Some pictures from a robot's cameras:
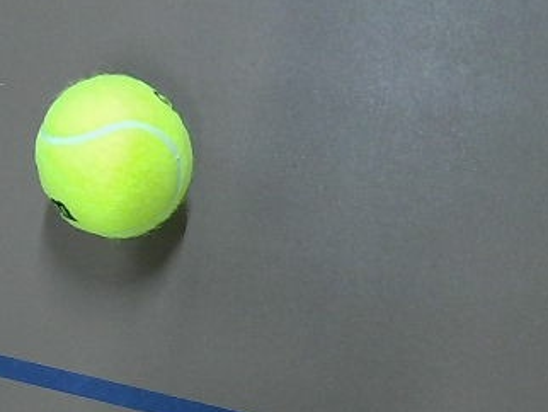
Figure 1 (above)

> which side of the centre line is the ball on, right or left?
Left.
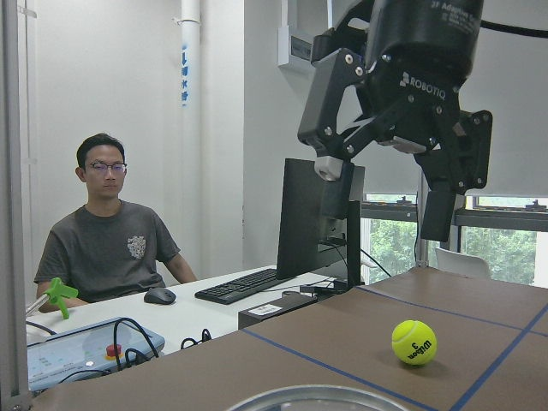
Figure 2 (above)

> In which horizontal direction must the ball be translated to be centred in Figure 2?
Left.
